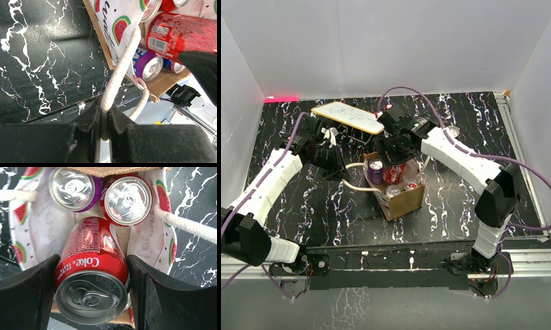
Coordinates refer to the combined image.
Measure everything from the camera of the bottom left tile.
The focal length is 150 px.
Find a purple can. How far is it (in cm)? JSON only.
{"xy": [71, 188], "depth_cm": 17.1}
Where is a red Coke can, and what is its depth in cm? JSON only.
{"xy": [92, 273], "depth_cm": 10.2}
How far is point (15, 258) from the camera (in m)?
0.367
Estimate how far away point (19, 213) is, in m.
0.169
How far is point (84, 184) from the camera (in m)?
0.169
